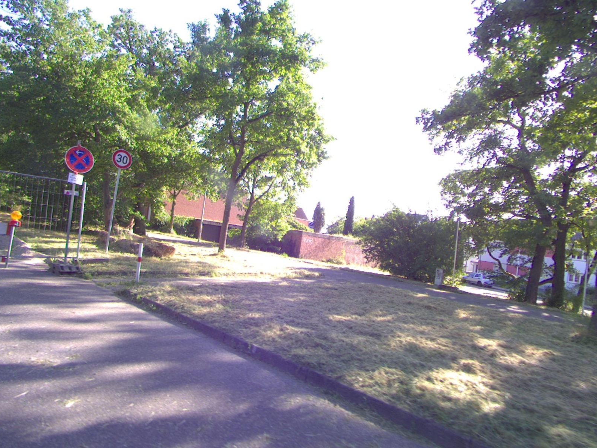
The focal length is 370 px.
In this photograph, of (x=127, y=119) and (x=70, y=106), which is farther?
(x=127, y=119)

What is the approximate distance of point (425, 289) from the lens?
1501 cm

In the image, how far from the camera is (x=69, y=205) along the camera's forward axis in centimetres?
2095

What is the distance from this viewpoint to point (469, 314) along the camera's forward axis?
9.15 meters

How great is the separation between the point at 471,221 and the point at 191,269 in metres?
22.3

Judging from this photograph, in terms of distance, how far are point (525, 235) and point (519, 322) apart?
10.8m

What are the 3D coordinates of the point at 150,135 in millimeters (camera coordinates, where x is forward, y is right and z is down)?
(17188, -6747, -3881)

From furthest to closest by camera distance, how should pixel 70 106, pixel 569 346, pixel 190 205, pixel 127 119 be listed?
pixel 190 205
pixel 127 119
pixel 70 106
pixel 569 346

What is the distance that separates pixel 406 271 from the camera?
19.2 meters

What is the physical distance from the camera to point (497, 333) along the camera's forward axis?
719cm

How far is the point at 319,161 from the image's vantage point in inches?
738

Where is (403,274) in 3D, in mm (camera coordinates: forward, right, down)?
(19165, 5574, 2593)

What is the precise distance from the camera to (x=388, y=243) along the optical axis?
19.6 m

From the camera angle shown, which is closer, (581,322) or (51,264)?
(581,322)

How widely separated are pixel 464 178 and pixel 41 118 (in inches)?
755

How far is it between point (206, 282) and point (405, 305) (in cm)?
537

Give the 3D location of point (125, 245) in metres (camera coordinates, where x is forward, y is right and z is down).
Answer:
(13.21, -6.13, 0.72)

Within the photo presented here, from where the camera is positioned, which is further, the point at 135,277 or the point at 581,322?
the point at 135,277

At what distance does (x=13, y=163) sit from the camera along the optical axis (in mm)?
19377

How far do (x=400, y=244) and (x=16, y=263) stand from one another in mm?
15302

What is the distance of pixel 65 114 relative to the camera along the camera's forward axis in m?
14.3

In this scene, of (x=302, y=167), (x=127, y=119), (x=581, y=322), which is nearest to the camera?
(x=581, y=322)

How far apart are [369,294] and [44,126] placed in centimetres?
1496
